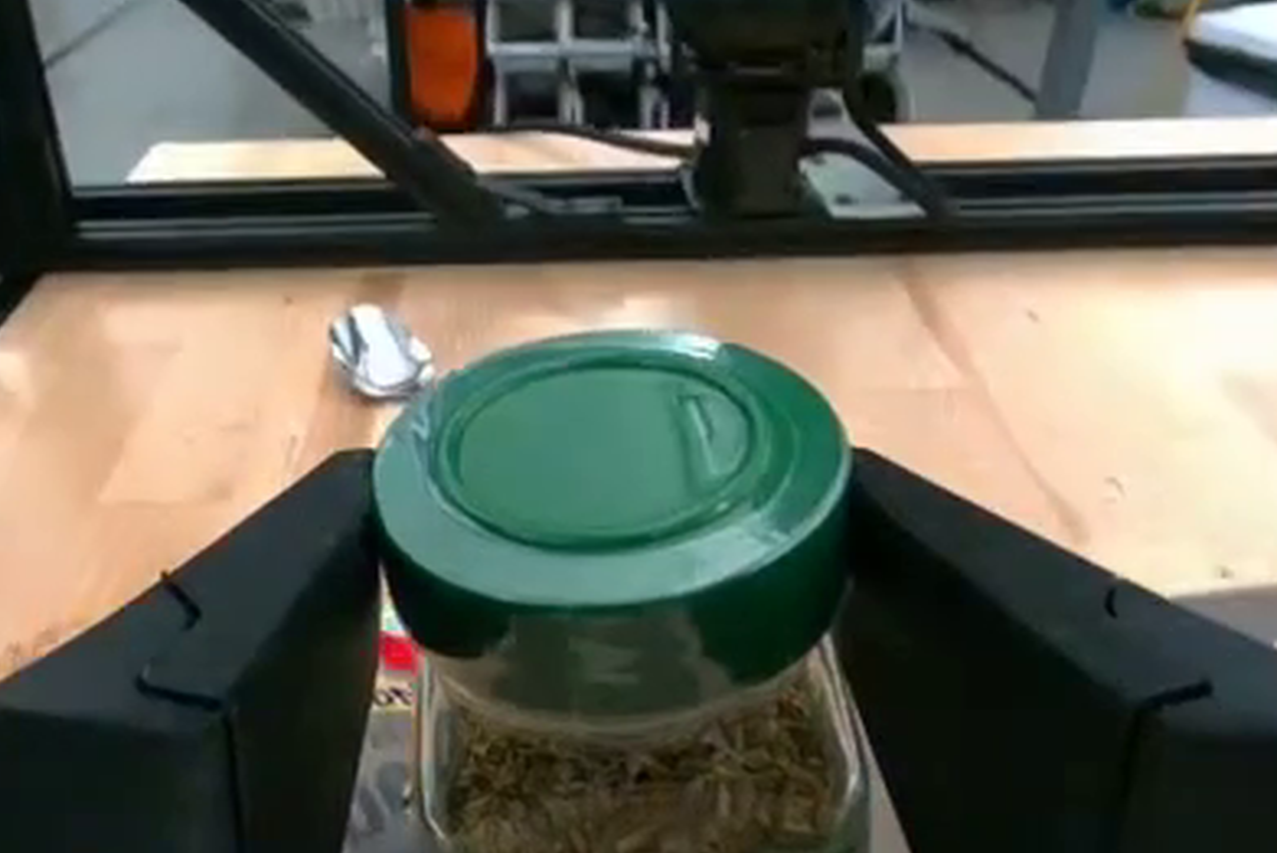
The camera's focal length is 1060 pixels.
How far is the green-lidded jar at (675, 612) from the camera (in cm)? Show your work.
Real span ≈ 3.6 cm
Edge pixels: (407, 623), (838, 606)
Span in the image = sqrt((838 - 407)^2 + (623 - 606)^2) = 431 px
Distance from the camera = focal length * real span / span in the image = 1060 * 3.6 / 431 = 8.9 cm
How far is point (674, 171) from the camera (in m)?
0.574
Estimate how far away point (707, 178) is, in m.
0.520
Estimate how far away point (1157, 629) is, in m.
0.067
